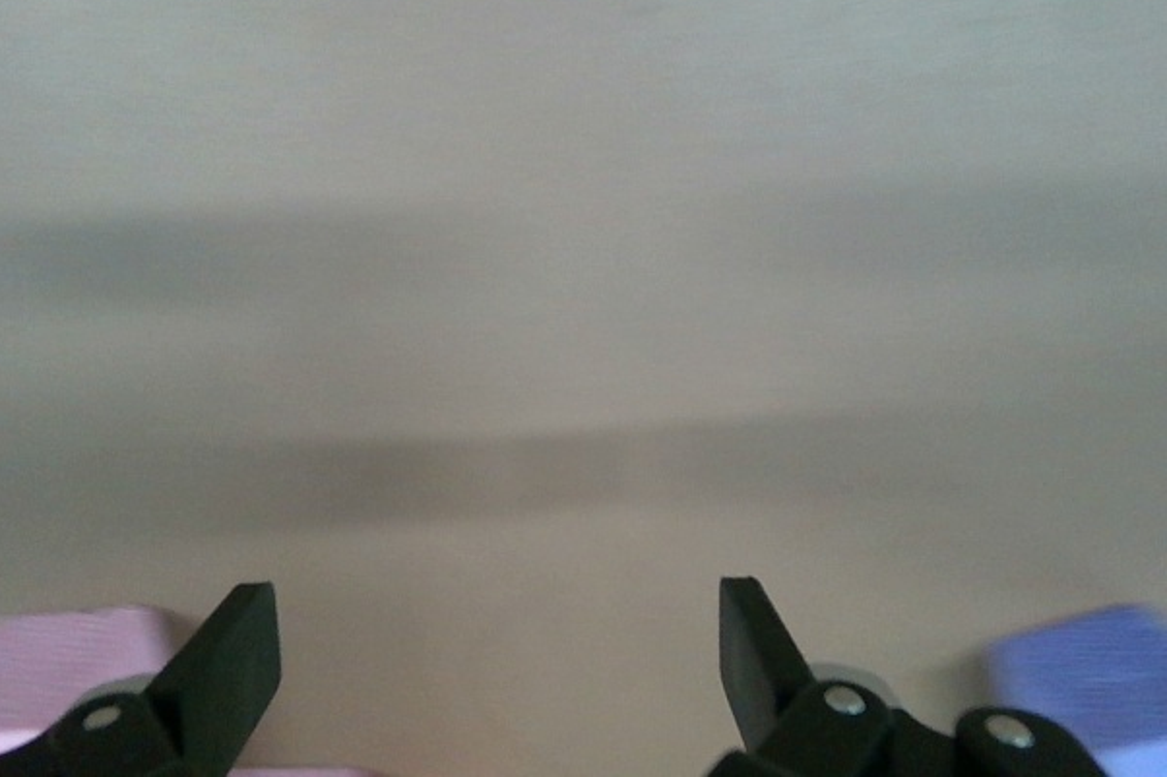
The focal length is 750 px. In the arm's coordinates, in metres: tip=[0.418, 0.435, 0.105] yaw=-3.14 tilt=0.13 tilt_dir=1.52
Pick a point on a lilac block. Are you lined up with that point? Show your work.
Lilac block: at (1092, 671)
Where the gripper would land: (520, 407)
Gap right in the image ≈ 0.213 m
Gap up in the image ≈ -0.102 m
Image right, in the arm's axes = (cos(yaw), sin(yaw)) = (cos(-3.14), sin(-3.14)) = (-1.000, -0.002)
Image up, in the arm's axes = (-sin(yaw), cos(yaw)) = (0.002, -1.000)
Move = gap right × image right + gap up × image up = 0.213 × (-1.000, -0.002) + (-0.102) × (0.002, -1.000) = (-0.213, 0.102) m
Goal = tip + move = (0.418, 0.435) + (-0.213, 0.102) = (0.205, 0.537) m
Length of the move = √((-0.213)² + 0.102²) = 0.236 m
Lined up (within 0.02 m)? 0.236 ≥ 0.02, so no
